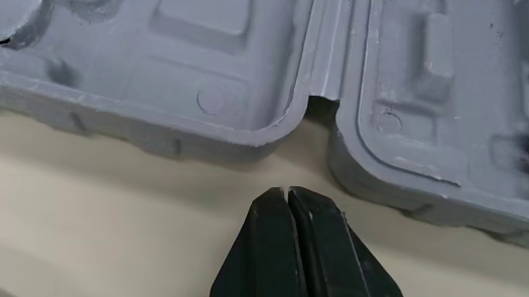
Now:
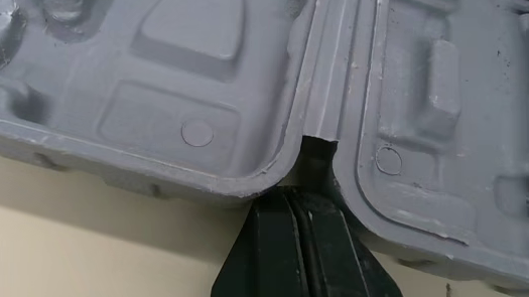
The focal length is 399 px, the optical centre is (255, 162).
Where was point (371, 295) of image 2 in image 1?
on the gripper
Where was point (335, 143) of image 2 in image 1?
moved
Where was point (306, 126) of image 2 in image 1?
moved
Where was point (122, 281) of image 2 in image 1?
hidden
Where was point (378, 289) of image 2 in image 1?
on the gripper
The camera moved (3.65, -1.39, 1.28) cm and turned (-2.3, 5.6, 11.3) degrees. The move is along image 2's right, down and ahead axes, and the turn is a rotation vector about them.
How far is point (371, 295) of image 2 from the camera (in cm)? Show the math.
Same point in image 1: it moves with the camera, so can't triangulate
Depth by eye ≈ 6.1 cm
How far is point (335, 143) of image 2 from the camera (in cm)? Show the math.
Same point in image 1: it moved, so can't triangulate
Depth by eye ≈ 8.4 cm
